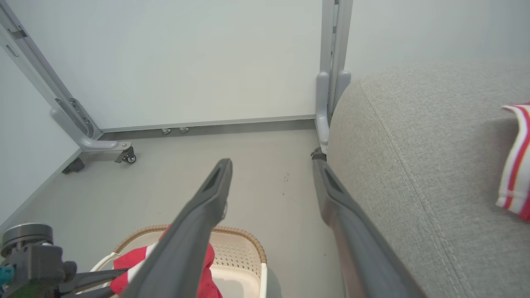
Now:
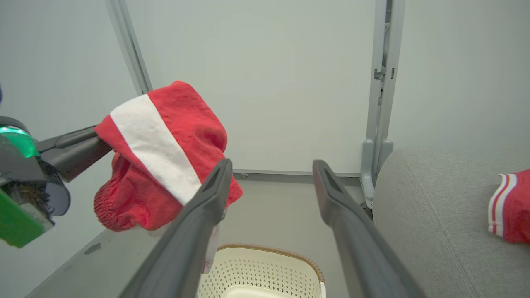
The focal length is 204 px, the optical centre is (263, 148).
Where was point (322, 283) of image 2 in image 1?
[264, 264]
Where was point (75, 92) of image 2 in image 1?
out of view
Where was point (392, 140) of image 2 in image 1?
[349, 70]
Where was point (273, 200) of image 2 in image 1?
[219, 156]
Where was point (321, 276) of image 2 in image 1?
[263, 255]
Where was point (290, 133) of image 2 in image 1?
[228, 71]
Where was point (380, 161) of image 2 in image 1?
[336, 97]
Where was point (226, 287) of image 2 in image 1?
hidden
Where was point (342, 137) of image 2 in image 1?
[292, 72]
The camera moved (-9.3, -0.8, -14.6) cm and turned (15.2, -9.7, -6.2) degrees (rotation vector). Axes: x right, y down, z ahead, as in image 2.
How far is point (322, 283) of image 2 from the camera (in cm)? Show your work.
Match in image 1: (264, 264)
Lens distortion: small
Without the rotation = (264, 264) rotated by (-15.2, 9.7, 6.2) degrees = (284, 354)
Shift in y = 354 − 283 = 71 px
Pixels from centre = 354 − 148 = 206 px
Depth = (focal length × move down − pixels from centre × move ahead) / shift = (204 × (-0.8) − 206 × (-14.6)) / 71 = (-163.2 − (-3007.6)) / 71 = 2844.4 / 71 = 40.1 cm
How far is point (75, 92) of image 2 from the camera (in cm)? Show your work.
Match in image 1: out of view, so can't triangulate
Estimated depth ≈ 64.4 cm
